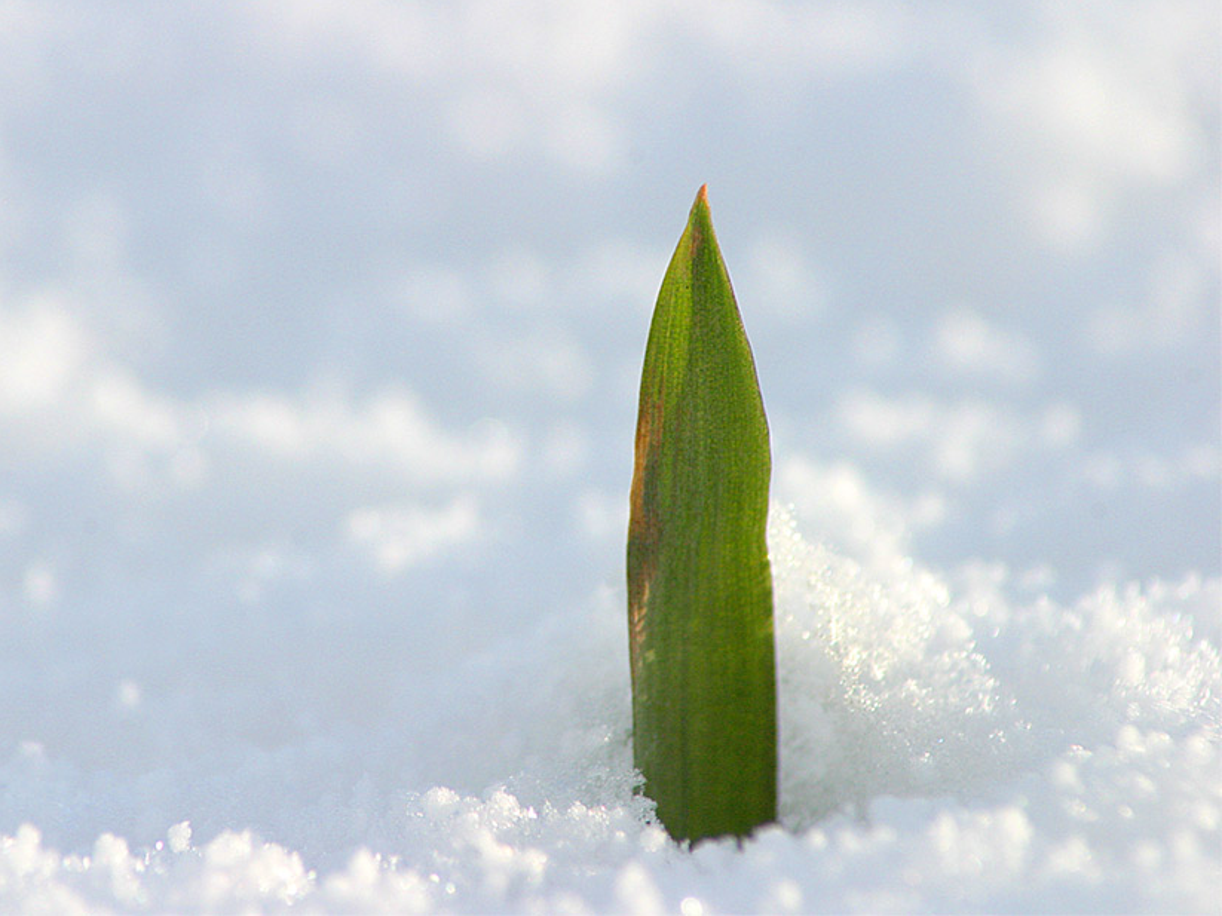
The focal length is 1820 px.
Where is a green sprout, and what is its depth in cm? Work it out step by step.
Location: (704, 560)
Endpoints: (704, 186), (708, 836)
Apparent size = √((708 − 704)² + (836 − 186)²) = 650 px
Physical size ≈ 4.5 cm
Distance from the camera = focal length × physical size / apparent size = 1820 × 4.5 / 650 = 12.6 cm
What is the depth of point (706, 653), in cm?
12.6
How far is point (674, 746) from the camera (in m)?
0.128
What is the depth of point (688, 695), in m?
0.127
